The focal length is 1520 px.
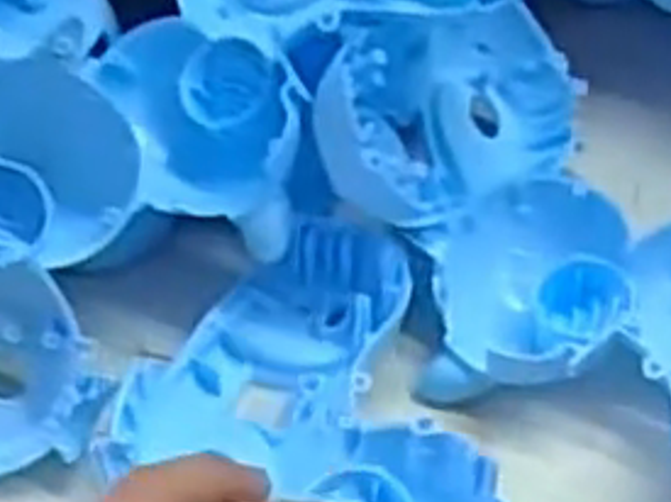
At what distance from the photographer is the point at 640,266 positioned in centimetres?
46.8

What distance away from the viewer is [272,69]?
1.546 ft

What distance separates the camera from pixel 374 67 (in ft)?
1.50

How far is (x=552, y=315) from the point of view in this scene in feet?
1.59

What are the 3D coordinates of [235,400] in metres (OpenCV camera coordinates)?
(-0.031, 0.046, 0.468)

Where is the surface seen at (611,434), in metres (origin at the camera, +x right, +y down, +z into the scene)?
(0.084, 0.056, 0.460)

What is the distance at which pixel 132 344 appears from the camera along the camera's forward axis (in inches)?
19.42

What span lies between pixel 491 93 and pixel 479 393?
0.12 metres

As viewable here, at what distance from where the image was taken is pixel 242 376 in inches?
18.65

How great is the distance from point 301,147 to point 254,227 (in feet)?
0.10

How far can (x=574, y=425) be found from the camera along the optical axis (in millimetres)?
462

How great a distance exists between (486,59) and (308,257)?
10.1cm

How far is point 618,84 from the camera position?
1.819ft

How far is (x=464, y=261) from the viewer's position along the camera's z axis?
48.0cm

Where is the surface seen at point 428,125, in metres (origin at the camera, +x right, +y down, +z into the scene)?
(0.031, -0.042, 0.508)

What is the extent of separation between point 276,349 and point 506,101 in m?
0.13

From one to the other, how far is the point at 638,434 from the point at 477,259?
0.246 feet
